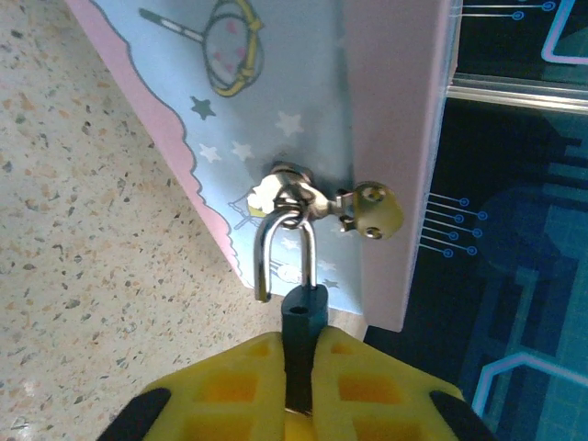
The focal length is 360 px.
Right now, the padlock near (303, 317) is 0.016m from the gripper tips.
